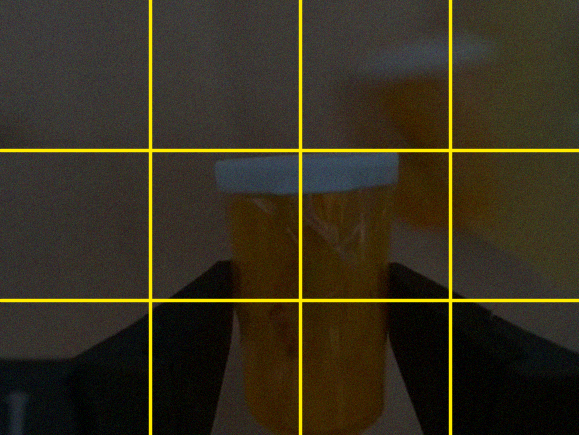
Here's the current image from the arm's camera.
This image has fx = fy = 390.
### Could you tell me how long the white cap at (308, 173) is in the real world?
4.4 cm

